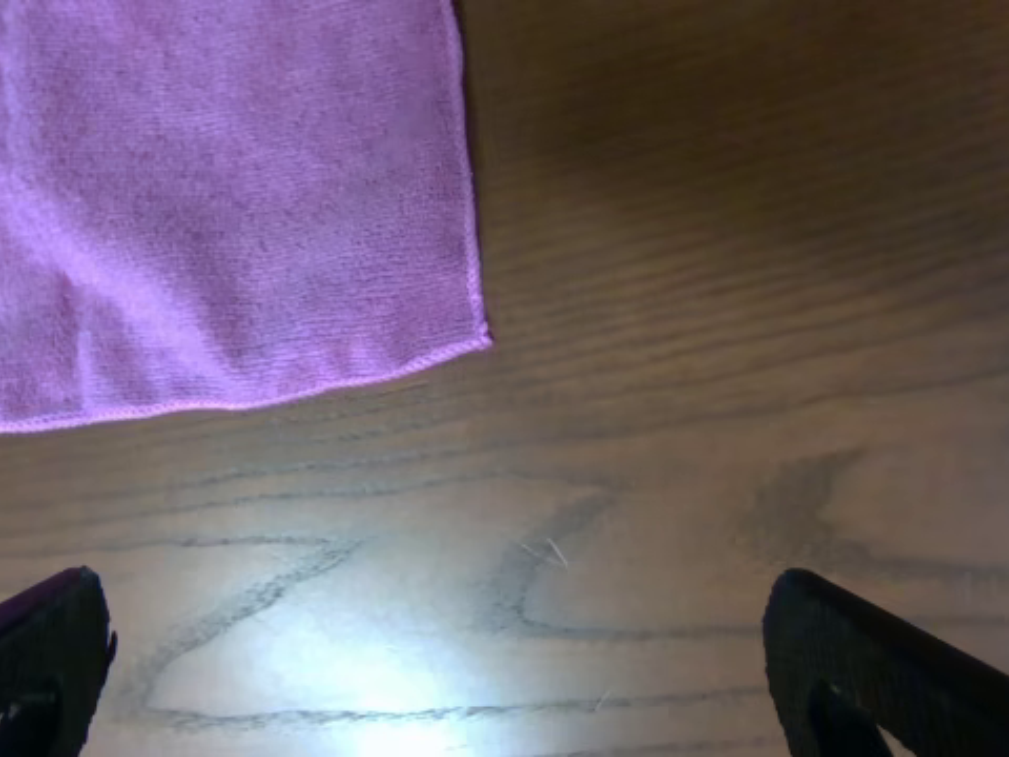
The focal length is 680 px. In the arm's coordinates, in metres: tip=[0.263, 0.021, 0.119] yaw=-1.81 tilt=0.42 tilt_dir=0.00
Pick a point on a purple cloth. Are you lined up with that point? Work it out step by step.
Purple cloth: at (118, 211)
Spot straight below the gripper: (469, 473)
Offset right in the picture ≈ -0.118 m
Offset up in the picture ≈ 0.086 m
Picture right, in the arm's axes = (cos(yaw), sin(yaw)) = (cos(-1.81), sin(-1.81)) = (-0.237, -0.972)
Picture up, in the arm's axes = (-sin(yaw), cos(yaw)) = (0.972, -0.237)
Move = offset right · picture right + offset up · picture up = -0.118 · (-0.237, -0.972) + 0.086 · (0.972, -0.237) = (0.112, 0.094) m
New position = tip + move = (0.263, 0.021) + (0.112, 0.094) = (0.375, 0.115) m
Distance to move = √(0.112² + 0.094²) = 0.146 m
Lined up (within 0.02 m)? 0.146 ≥ 0.02, so no
